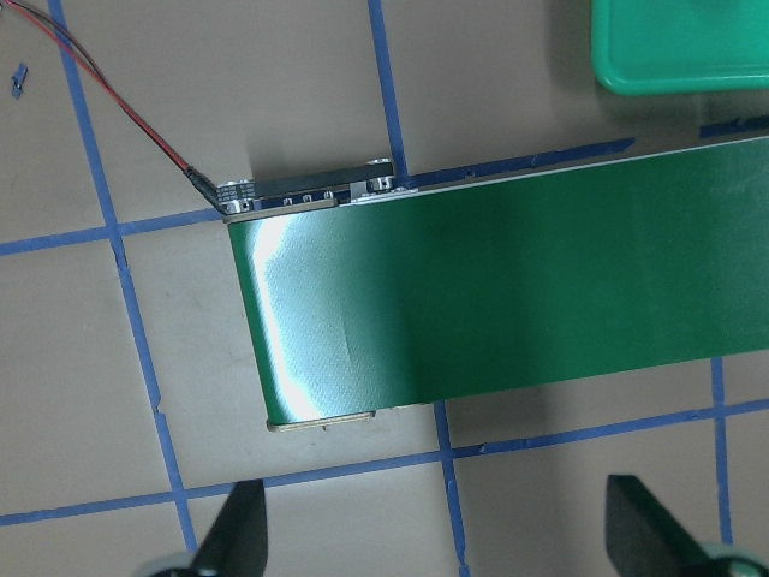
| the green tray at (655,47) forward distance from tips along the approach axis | 29.4 centimeters |
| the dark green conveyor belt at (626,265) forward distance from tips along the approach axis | 23.5 centimeters |
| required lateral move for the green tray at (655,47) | right |
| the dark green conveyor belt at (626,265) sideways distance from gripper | right by 15.2 centimeters |
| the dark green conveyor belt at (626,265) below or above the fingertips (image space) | above |
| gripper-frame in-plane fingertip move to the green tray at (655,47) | right by 19.1 centimeters; up by 21.3 centimeters |
